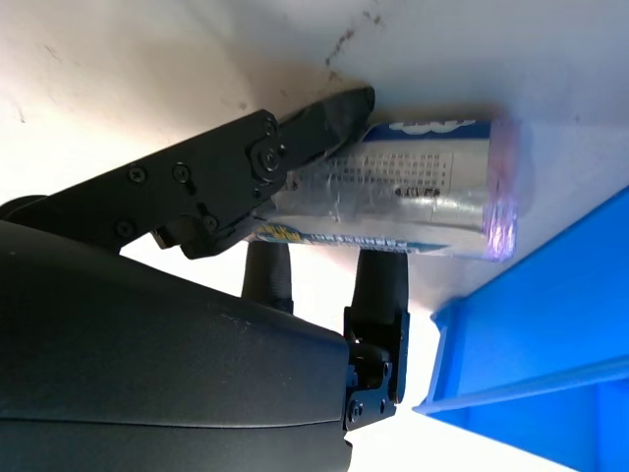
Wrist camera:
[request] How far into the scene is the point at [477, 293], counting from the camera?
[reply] about 23.6 centimetres
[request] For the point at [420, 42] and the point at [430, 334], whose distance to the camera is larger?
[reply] the point at [430, 334]
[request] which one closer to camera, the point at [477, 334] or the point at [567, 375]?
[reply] the point at [567, 375]
